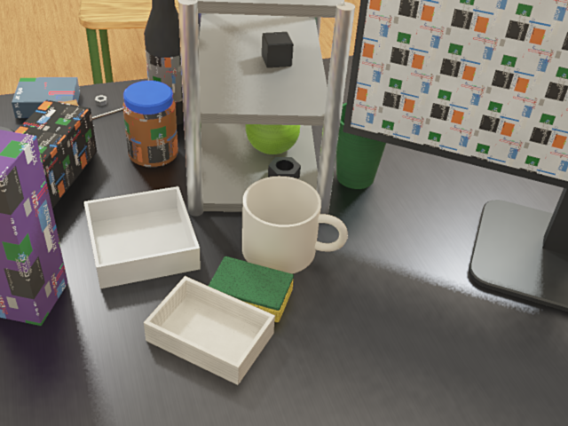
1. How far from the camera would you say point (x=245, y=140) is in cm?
Approx. 101.3 cm.
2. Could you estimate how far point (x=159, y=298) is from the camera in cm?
Approx. 79.4 cm.
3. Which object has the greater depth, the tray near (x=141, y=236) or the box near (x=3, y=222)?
The tray.
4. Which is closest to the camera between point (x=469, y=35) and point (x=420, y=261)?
Point (x=469, y=35).
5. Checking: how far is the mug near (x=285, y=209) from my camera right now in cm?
Approx. 88.1 cm.
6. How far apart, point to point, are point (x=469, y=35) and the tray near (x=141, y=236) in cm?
Approx. 45.3 cm.
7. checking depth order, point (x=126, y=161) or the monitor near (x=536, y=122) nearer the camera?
The monitor near (x=536, y=122).
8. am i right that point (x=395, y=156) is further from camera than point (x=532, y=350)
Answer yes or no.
Yes.
